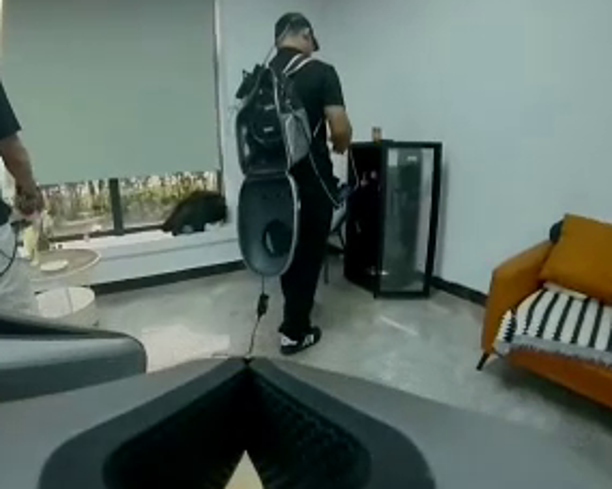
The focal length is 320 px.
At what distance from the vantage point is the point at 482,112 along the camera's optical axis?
170.6cm

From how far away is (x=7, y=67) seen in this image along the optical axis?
146.4 centimetres

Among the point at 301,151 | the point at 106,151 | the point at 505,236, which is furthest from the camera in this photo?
the point at 106,151

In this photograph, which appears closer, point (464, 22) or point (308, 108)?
point (308, 108)

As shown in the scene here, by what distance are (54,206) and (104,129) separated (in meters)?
0.725

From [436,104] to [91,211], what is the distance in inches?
103.04

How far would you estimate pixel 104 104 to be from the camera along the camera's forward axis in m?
1.914

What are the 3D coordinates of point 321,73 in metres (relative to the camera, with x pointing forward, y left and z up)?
(1.246, -0.080, 0.712)

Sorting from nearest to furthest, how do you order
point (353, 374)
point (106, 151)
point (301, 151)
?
point (301, 151)
point (353, 374)
point (106, 151)

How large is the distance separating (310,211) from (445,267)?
1.248m

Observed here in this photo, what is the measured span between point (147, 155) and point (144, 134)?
0.168 meters

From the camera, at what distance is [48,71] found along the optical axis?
1631 mm

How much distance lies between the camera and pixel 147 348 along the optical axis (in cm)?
159.2

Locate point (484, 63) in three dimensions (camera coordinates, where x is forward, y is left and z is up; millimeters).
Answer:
(1596, -1056, 996)

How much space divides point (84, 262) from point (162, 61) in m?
1.592

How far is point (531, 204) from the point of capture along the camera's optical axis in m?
1.608

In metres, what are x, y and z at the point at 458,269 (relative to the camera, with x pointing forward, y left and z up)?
(2.105, -1.010, -0.175)

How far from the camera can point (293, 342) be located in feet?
5.323

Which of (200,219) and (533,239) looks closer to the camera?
(533,239)

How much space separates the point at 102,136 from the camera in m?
1.979

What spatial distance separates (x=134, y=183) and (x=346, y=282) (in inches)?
71.42

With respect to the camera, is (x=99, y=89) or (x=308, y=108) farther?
(x=99, y=89)

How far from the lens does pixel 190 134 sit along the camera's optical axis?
2304 mm
